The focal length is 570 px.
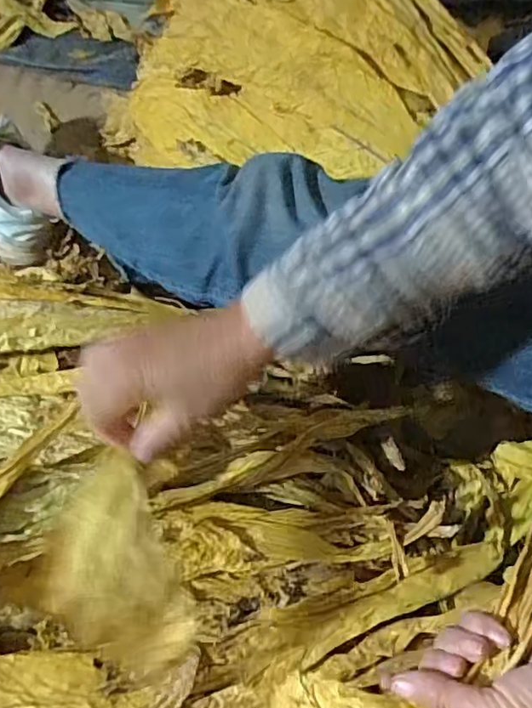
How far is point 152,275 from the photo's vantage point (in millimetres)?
689

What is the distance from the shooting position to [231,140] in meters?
0.74

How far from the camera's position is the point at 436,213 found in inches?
12.26

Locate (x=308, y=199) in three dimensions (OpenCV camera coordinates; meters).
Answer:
(0.040, -0.138, 0.523)

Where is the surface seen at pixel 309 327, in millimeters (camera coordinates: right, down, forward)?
(27, -15, 340)

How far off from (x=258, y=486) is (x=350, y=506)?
87mm

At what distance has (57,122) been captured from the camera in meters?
1.00

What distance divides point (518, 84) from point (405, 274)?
0.357 ft

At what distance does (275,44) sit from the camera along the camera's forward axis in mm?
650

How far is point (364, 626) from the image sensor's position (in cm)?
48.2

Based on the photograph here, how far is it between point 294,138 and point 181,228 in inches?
7.62

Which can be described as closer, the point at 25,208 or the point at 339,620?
the point at 339,620

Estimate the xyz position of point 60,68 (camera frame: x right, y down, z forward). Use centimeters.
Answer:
(-34.9, -48.6, 104.4)

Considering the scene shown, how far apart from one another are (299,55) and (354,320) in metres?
0.43

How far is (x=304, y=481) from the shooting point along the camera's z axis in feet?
1.71

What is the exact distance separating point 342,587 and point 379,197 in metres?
0.34

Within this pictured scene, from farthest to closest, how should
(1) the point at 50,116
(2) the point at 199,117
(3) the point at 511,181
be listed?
(1) the point at 50,116 > (2) the point at 199,117 > (3) the point at 511,181

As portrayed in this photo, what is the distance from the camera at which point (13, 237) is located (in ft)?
2.62

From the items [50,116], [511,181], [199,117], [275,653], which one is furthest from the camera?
[50,116]

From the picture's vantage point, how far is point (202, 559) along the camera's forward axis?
0.48 m

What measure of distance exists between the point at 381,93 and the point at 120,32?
0.63 m

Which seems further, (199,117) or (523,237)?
(199,117)
